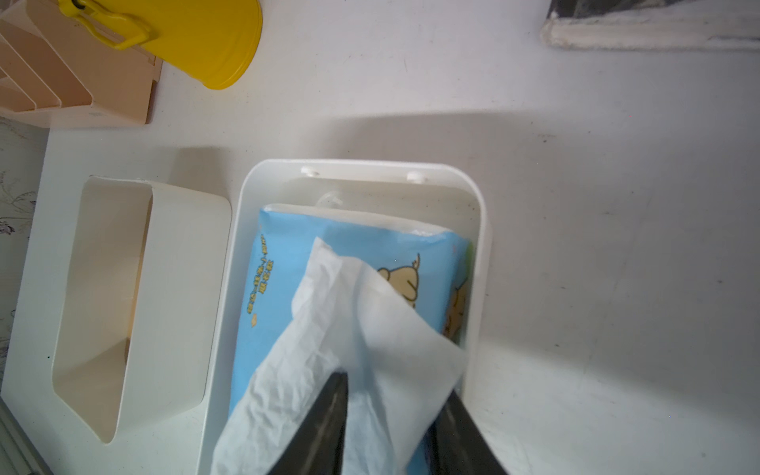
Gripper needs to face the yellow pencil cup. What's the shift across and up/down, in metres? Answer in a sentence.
Adjust 0.141 m left and 0.126 m up.

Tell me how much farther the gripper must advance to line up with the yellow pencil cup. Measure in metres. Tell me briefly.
Still 0.186 m.

